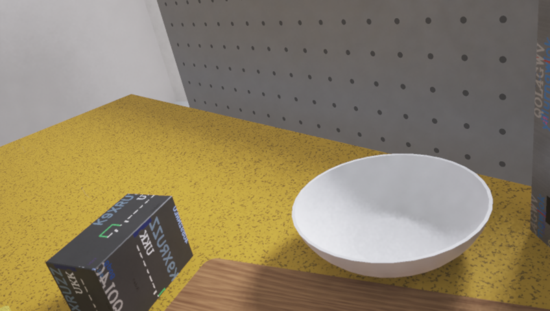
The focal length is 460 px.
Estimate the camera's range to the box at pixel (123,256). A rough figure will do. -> about 443 millimeters
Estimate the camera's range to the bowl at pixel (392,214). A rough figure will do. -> about 527 millimeters
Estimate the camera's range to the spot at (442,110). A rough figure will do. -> about 772 millimeters
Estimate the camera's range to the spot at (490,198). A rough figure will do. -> about 432 millimeters
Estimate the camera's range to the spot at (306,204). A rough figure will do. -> about 513 millimeters
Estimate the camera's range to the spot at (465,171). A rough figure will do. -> about 486 millimeters
